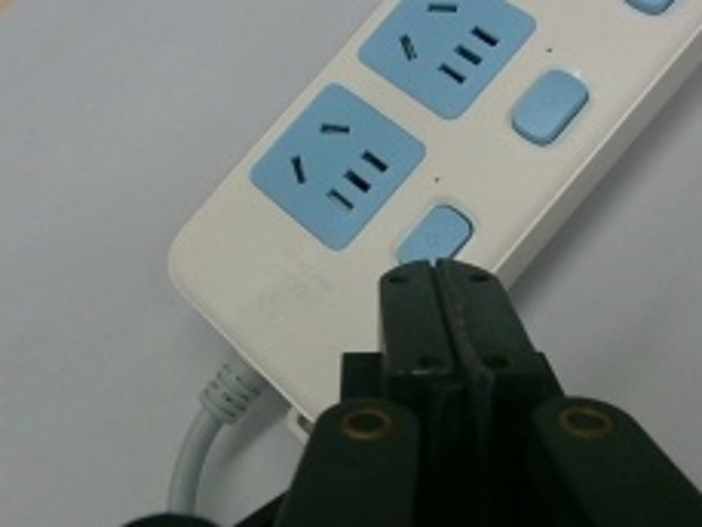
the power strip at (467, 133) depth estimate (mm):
161
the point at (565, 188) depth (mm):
151
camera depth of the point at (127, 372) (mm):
201
